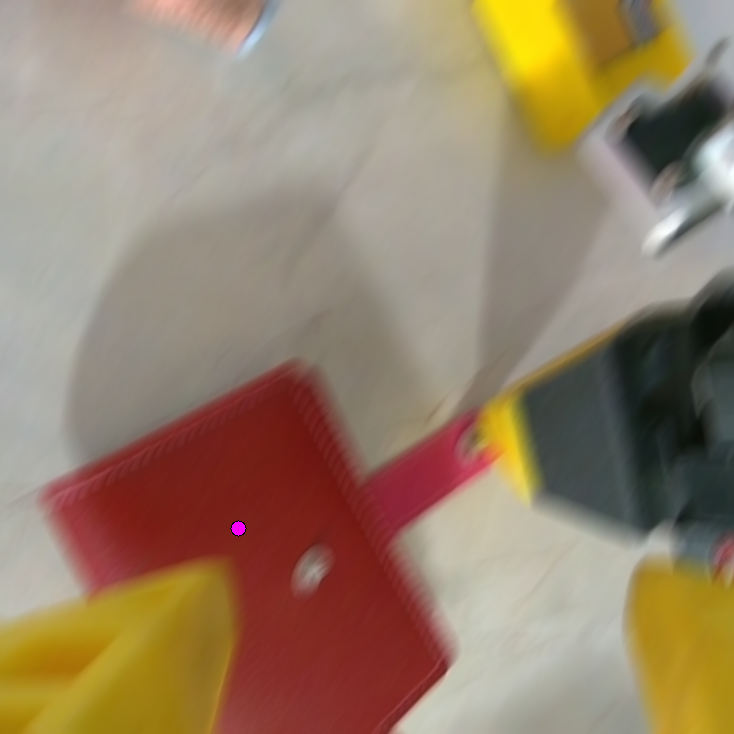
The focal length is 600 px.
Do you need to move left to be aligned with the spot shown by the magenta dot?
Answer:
yes
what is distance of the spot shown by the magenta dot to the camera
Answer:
156 mm or so.
